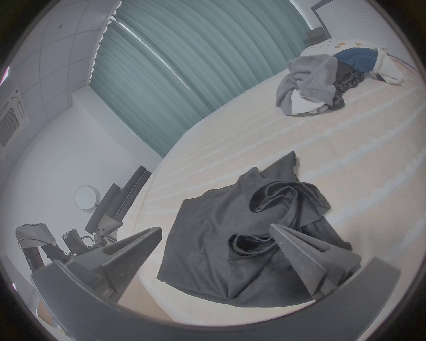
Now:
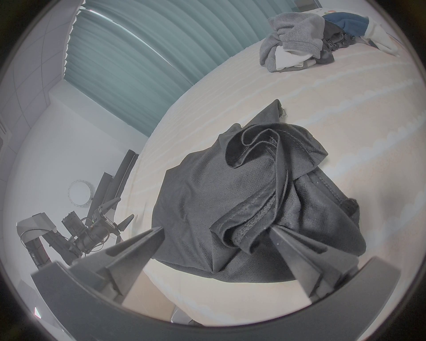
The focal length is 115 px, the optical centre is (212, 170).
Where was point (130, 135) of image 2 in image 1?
[144, 152]
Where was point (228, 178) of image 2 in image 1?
[248, 221]
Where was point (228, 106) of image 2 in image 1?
[246, 146]
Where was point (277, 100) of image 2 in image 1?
[293, 152]
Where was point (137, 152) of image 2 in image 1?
[149, 170]
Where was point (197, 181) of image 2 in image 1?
[219, 219]
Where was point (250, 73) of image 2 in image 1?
[267, 114]
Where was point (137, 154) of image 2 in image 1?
[149, 172]
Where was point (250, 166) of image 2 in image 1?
[268, 213]
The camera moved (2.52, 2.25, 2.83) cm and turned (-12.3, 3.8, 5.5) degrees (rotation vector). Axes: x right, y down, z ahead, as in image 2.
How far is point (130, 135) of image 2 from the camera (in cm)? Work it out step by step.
In image 1: (144, 152)
Lens distortion: too large to triangulate
Estimated depth ≈ 203.4 cm
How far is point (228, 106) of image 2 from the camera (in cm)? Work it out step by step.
In image 1: (246, 146)
Lens distortion: too large to triangulate
Estimated depth ≈ 28.4 cm
